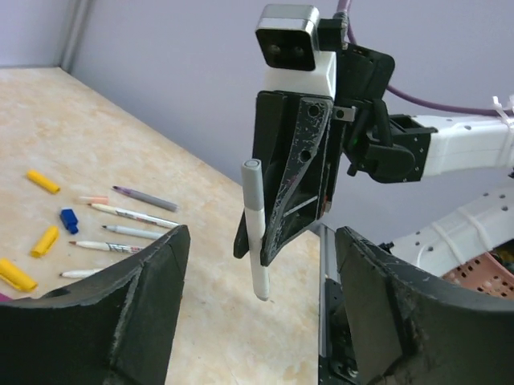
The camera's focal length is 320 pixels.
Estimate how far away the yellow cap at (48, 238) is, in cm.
32.8
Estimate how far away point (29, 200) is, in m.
0.378
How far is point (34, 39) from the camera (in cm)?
64.2
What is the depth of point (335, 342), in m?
0.465
